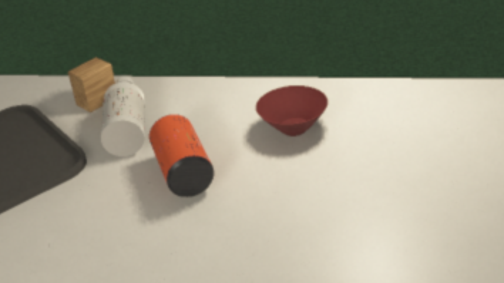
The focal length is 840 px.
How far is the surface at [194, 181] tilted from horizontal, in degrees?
90

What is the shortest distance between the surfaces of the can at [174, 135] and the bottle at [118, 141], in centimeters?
1.6

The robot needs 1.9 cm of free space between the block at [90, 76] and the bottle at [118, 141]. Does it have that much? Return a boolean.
false

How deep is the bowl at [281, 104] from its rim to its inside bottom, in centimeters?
3.9

